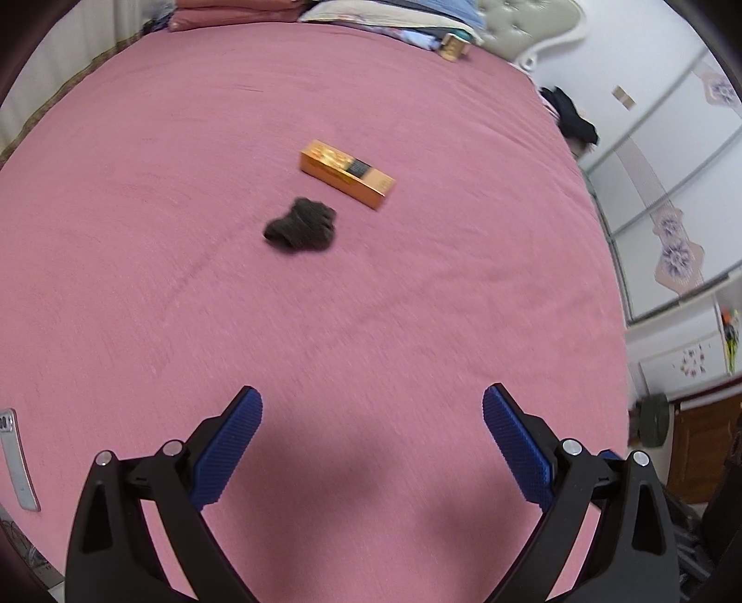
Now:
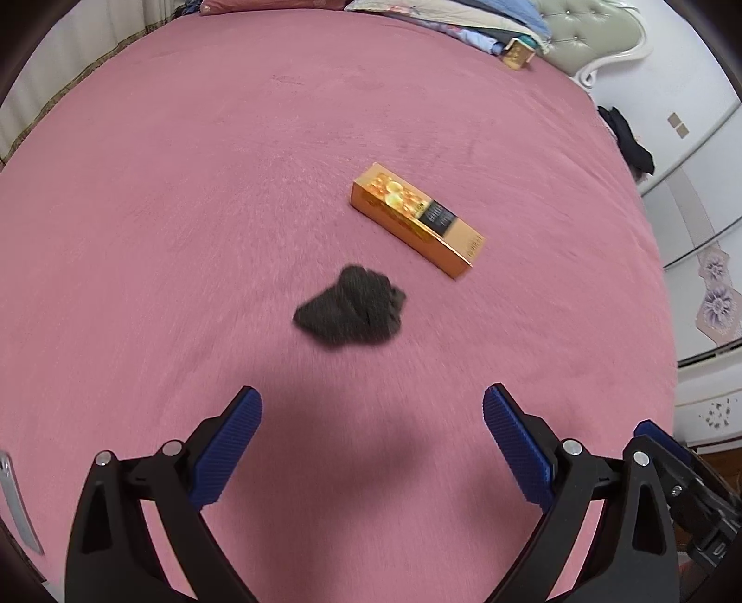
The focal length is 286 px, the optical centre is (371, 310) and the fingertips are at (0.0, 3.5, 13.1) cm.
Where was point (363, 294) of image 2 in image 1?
[306, 209]
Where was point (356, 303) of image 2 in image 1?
[302, 215]
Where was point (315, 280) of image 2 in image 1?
[277, 214]
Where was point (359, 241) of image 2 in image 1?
[306, 190]
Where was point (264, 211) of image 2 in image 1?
[239, 178]
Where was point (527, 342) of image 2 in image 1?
[439, 251]
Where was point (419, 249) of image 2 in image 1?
[348, 192]
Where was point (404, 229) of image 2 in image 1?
[336, 179]
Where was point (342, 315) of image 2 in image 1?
[293, 221]
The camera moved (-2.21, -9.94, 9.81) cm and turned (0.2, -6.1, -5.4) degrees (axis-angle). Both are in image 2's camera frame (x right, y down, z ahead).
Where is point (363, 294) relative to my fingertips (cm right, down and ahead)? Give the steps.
Same point in image 1: (306, 209)
Lens distortion: too large to triangulate
Depth ~ 19.7 cm
Right of the camera = (x - centre x) * depth / focal length = (363 - 371) * 19.7 / 286 = -0.6 cm
Down from the camera = (y - centre y) * depth / focal length = (294 - 310) * 19.7 / 286 = -1.1 cm
Offset = (right, down, depth) - fingertips = (-0.6, -1.1, 19.7) - (0.0, 3.5, 13.1) = (-0.6, -4.6, 6.6) cm
Between the fingers? no
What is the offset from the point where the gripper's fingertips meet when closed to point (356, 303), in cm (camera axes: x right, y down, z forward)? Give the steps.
Same point in image 1: (302, 215)
Lens distortion: too large to triangulate
Depth ~ 19.7 cm
Right of the camera = (x - centre x) * depth / focal length = (356 - 371) * 19.7 / 286 = -1.0 cm
Down from the camera = (y - centre y) * depth / focal length = (303 - 310) * 19.7 / 286 = -0.5 cm
Offset = (right, down, depth) - fingertips = (-1.0, -0.5, 19.7) - (0.0, 3.5, 13.1) = (-1.0, -4.0, 6.6) cm
Between the fingers? no
